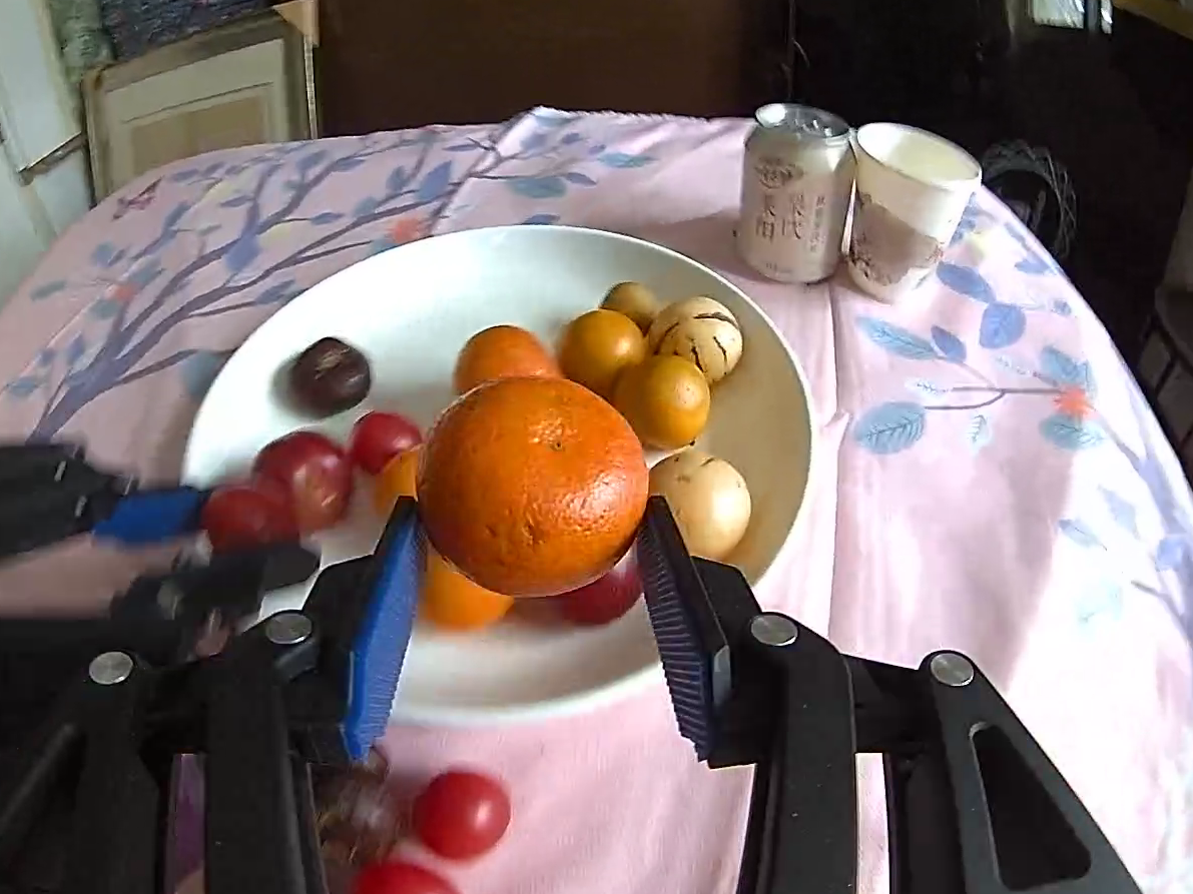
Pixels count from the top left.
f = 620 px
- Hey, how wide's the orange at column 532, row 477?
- 42 millimeters.
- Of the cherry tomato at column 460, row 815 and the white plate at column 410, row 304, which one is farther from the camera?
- The white plate.
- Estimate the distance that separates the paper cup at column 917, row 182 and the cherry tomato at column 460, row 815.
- 323 millimeters.
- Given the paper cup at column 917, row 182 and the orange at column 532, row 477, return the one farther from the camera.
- The paper cup.
